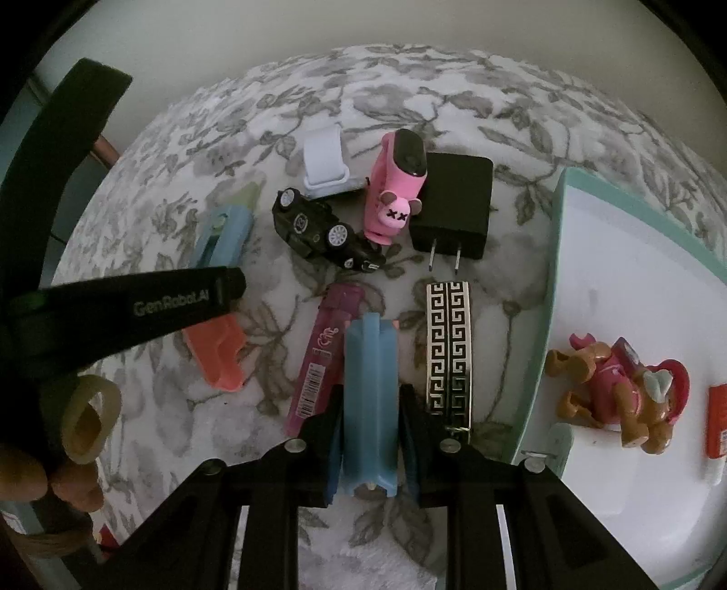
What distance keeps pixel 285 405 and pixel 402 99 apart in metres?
0.251

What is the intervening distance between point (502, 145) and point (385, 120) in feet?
0.309

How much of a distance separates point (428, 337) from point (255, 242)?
0.129 m

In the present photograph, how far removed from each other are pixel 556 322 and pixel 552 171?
0.111 m

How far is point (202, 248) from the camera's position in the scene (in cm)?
15.8

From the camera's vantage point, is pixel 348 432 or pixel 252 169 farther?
pixel 252 169

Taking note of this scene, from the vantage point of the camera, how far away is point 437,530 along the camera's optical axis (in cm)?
10.2

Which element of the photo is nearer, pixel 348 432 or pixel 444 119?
pixel 348 432

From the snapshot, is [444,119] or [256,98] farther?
[256,98]

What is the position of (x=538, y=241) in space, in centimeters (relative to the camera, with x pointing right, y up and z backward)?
(9.5, 4.4, -13.2)

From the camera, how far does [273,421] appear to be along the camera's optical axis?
0.134 metres

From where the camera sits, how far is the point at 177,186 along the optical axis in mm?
222

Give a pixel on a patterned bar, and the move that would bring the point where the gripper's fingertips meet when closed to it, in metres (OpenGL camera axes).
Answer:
(449,350), offset (0.033, 0.024, 0.014)

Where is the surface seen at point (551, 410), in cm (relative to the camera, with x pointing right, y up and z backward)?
(8.5, -4.2, -10.5)

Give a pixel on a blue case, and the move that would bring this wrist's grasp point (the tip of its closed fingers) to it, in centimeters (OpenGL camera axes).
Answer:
[369, 400], offset (-0.1, 0.8, 3.4)

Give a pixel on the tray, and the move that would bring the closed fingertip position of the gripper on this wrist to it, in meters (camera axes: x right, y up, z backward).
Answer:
(552, 282), offset (0.076, 0.052, 0.031)

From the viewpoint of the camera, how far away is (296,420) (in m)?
0.122

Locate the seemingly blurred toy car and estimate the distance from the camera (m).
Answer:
(321,229), 0.127 m

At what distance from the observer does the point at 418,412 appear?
97mm

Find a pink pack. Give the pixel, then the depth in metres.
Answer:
(321, 359), 0.128 metres

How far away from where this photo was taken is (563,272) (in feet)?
0.399

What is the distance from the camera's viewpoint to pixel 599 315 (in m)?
0.111
